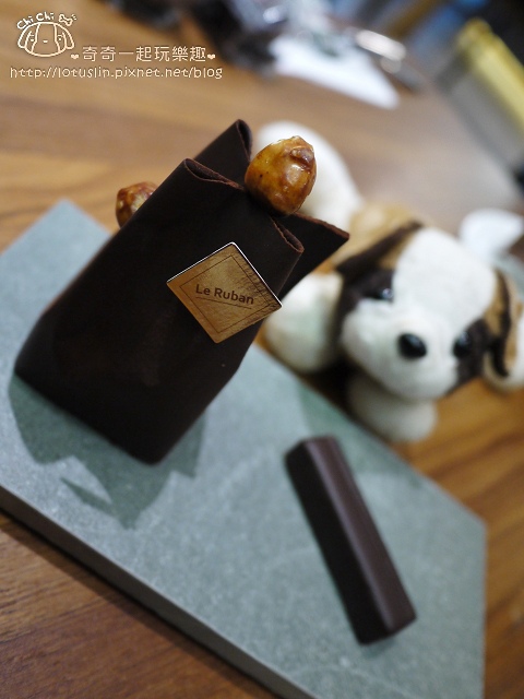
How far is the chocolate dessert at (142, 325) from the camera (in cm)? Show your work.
Edges: (247, 124), (23, 382)
Real size: about 9.9 cm
Size in the image = sqrt((247 - 23)^2 + (382 - 124)^2) = 342 px
Focal length: about 570 px
Depth = focal length * real size / size in the image = 570 * 9.9 / 342 = 16.5 cm
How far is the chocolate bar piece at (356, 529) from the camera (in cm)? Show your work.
Edges: (306, 439), (390, 636)
Real size: about 7.8 cm
Size in the image = sqrt((390 - 306)^2 + (636 - 439)^2) = 214 px
Depth = focal length * real size / size in the image = 570 * 7.8 / 214 = 20.8 cm
